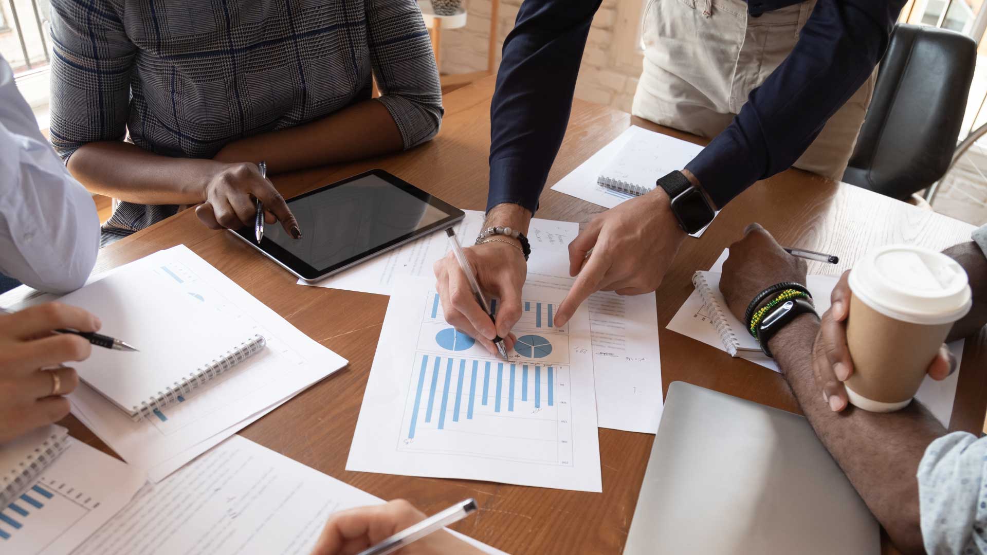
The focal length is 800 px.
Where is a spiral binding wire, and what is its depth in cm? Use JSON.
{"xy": [198, 377], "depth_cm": 68.2}
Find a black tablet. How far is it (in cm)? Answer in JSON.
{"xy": [351, 223], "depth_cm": 91.5}
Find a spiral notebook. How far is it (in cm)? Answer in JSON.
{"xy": [160, 338], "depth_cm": 72.0}
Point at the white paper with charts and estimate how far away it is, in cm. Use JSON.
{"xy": [479, 398], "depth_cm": 69.4}
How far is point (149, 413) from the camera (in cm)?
65.7
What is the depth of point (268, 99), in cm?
106.1
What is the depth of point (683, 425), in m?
0.672
